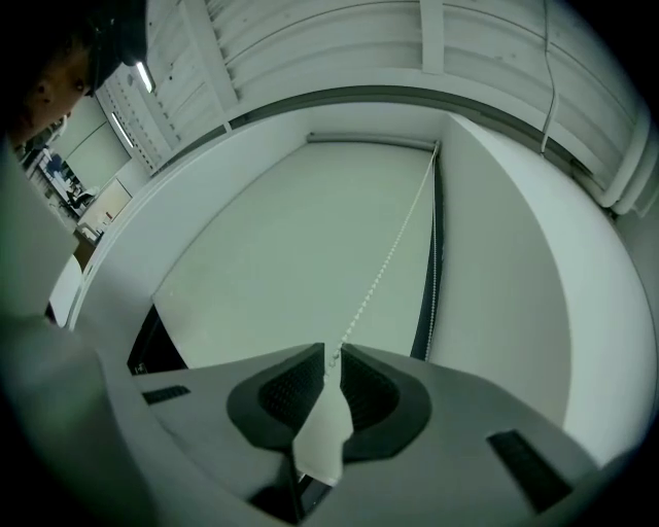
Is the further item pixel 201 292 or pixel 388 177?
pixel 388 177

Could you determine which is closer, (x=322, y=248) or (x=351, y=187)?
(x=322, y=248)

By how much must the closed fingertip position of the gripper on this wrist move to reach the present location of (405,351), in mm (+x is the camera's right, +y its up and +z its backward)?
(129, -93, -114)

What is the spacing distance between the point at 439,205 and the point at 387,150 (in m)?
0.45

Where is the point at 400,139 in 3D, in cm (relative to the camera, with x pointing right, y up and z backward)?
(35.9, 63.7, -64.2)

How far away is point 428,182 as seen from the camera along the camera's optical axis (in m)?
0.46

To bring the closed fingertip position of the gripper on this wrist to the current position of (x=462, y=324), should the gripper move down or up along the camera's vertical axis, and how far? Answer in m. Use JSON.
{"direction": "down", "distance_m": 0.024}

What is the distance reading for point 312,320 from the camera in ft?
0.88

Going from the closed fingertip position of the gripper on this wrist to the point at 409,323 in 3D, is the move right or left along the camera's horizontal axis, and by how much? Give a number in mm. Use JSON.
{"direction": "right", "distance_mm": 144}

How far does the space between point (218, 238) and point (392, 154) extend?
2.573 ft

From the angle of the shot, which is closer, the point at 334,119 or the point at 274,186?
the point at 274,186

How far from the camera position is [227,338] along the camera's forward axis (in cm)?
26.2

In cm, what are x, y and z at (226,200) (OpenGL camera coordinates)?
(-42.7, 25.5, -54.3)

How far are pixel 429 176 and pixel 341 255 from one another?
19.21 inches

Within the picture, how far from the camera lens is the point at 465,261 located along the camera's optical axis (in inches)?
7.65

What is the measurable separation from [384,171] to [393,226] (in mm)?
304

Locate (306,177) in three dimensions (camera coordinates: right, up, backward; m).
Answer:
(-0.093, 0.328, -0.554)

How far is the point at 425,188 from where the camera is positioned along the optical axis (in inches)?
17.32

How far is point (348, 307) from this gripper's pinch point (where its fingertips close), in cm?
17.4

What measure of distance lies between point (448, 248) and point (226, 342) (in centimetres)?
49.9

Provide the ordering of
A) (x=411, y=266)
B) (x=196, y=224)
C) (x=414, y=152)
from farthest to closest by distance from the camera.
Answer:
1. (x=414, y=152)
2. (x=196, y=224)
3. (x=411, y=266)

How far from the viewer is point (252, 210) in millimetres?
481

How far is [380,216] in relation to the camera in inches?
15.22

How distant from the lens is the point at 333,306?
0.912 ft

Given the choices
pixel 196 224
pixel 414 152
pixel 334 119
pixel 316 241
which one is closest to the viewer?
pixel 316 241

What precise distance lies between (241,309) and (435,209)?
0.55m

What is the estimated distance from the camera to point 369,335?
0.798 feet
